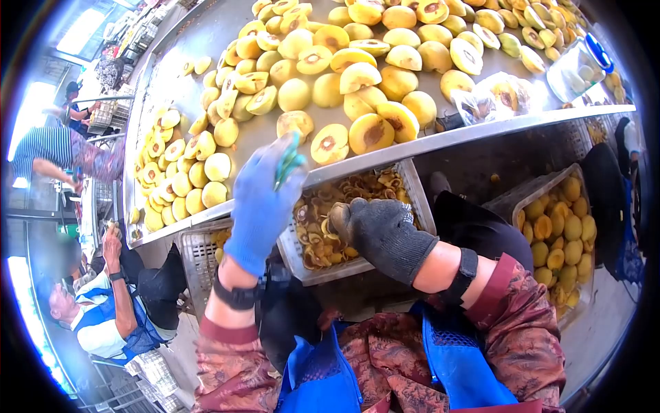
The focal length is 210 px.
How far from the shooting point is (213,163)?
396 millimetres

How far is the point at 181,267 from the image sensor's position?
0.614m

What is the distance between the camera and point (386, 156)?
0.271 m

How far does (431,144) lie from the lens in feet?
0.831

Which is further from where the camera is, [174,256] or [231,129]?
[174,256]

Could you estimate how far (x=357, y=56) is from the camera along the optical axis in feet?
0.892

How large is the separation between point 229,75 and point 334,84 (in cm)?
27.6

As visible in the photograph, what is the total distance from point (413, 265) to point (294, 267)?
0.360 metres

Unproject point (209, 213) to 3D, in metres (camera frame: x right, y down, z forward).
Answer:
(-0.230, 0.020, 0.360)

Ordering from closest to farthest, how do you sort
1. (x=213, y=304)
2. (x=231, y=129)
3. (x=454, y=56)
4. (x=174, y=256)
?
(x=213, y=304)
(x=454, y=56)
(x=231, y=129)
(x=174, y=256)

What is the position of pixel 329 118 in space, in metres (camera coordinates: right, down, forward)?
(0.001, -0.151, 0.357)

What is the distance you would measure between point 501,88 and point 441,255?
0.296 metres

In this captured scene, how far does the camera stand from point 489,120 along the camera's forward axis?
235 millimetres

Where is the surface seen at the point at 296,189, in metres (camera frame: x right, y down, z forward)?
(-0.036, -0.015, 0.229)

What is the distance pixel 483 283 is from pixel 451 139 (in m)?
0.187

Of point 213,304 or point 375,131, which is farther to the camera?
point 375,131

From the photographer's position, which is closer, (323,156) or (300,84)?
(323,156)

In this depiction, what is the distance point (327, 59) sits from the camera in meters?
0.317

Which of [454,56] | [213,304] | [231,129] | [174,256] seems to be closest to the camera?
[213,304]

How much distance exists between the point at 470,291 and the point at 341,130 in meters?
0.274

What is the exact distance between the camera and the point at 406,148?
0.262m

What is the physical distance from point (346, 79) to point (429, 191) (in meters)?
0.485

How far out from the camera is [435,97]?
0.306 meters
